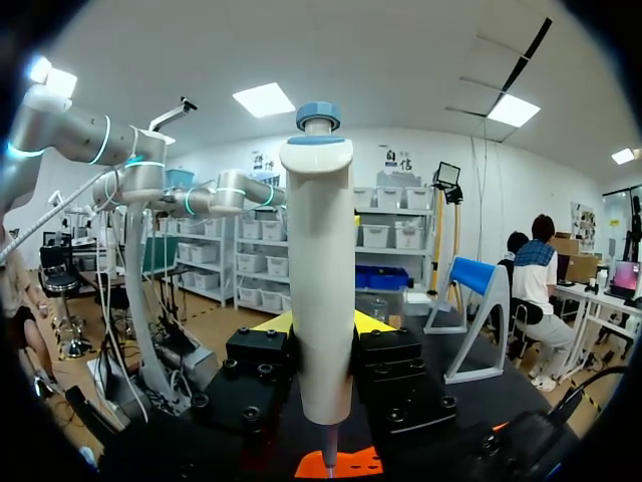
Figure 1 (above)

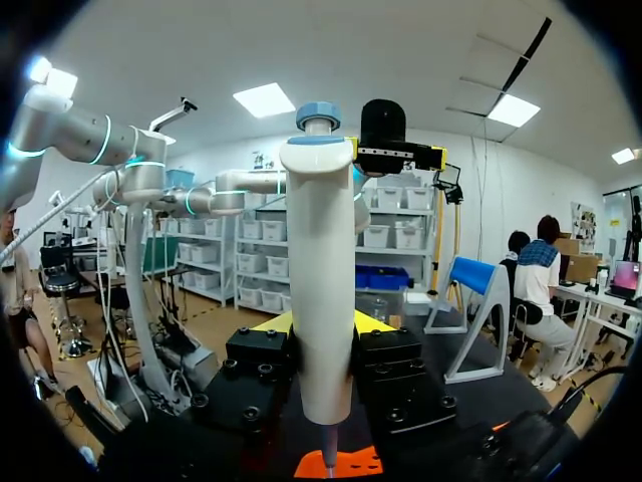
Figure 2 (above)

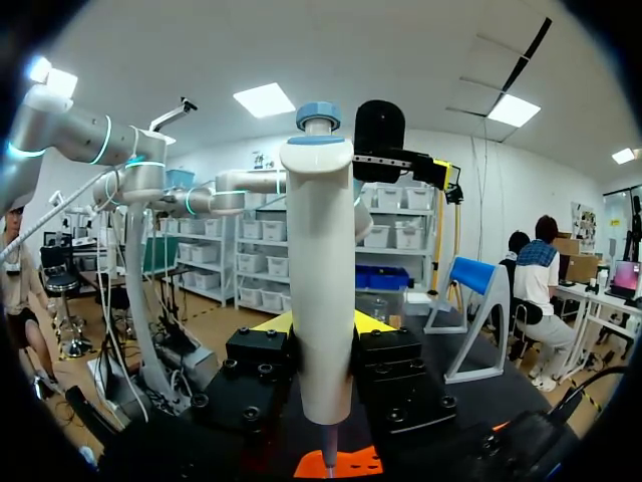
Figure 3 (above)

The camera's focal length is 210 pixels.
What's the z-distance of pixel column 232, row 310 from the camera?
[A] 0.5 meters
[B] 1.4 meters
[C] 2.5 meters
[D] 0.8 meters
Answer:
C
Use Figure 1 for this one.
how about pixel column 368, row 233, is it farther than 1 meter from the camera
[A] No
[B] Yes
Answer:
B
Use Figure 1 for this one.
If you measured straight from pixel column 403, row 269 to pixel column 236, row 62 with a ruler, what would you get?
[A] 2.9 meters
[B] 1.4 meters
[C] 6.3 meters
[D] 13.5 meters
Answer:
A
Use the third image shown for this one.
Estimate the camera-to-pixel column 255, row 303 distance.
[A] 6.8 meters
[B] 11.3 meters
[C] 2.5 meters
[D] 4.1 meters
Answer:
C
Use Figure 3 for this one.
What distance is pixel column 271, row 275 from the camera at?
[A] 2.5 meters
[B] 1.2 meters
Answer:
A
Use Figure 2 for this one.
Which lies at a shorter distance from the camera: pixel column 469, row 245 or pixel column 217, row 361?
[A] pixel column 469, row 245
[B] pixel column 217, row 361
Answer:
B
